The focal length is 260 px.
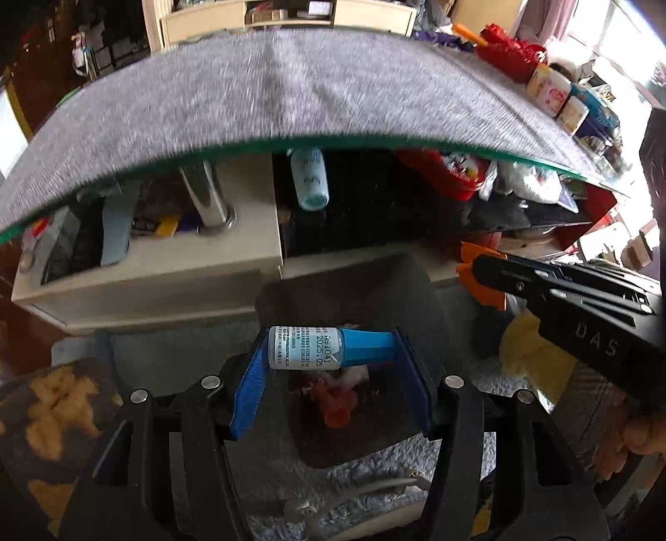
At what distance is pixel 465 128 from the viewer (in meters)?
0.17

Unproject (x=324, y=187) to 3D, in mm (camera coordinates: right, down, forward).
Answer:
(-12, -99, 305)

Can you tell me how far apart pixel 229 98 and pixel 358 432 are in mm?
304

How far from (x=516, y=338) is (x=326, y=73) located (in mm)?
487

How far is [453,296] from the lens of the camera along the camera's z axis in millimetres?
521

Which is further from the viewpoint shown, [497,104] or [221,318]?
[221,318]

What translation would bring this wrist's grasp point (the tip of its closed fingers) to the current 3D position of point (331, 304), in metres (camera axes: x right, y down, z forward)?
(-0.002, 0.001, 0.122)

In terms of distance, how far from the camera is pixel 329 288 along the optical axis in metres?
0.26

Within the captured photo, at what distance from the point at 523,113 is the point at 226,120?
0.39m

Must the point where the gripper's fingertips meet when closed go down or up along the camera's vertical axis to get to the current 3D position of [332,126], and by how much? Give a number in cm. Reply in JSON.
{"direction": "up", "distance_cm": 12.2}

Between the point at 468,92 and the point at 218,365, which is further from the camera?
the point at 218,365

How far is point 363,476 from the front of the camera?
0.34 metres

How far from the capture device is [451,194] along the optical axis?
1.192ft

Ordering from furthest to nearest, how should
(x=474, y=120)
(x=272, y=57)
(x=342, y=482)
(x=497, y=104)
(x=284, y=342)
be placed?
(x=342, y=482) → (x=497, y=104) → (x=272, y=57) → (x=474, y=120) → (x=284, y=342)

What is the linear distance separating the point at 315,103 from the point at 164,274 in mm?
245

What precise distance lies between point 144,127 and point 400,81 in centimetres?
23.6

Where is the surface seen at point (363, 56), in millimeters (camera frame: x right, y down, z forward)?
(36, -263, 237)

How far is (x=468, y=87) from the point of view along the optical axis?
0.24 meters

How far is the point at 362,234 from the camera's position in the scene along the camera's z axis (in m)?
0.32

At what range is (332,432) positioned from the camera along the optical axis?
20.0cm

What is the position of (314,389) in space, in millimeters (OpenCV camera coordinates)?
(-31, 194, 379)

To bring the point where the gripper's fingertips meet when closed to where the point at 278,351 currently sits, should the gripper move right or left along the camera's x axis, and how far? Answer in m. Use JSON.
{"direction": "left", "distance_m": 0.023}

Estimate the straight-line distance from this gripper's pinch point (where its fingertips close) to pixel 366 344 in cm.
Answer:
2.7

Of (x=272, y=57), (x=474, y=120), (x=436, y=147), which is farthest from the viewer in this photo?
(x=272, y=57)

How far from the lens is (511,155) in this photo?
0.17m

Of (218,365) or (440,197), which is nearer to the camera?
(440,197)

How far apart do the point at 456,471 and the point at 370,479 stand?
17.77 inches
